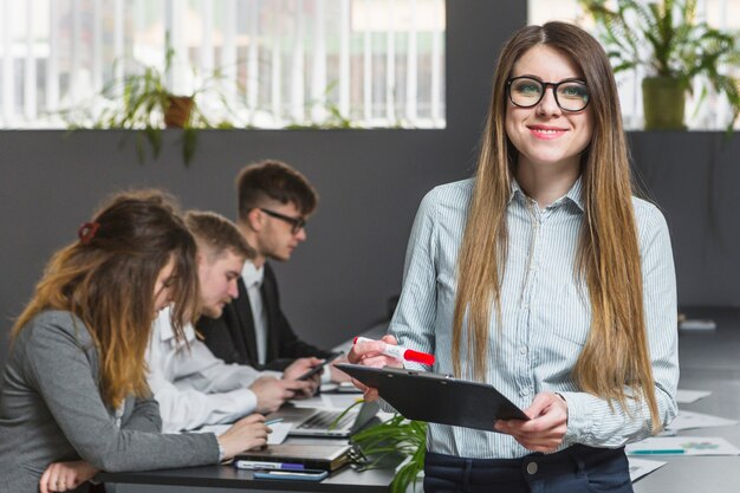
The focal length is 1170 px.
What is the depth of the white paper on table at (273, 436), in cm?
312.7
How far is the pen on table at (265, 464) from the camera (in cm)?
260.2
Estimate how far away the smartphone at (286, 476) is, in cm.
254.9
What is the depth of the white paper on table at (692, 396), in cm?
360.2
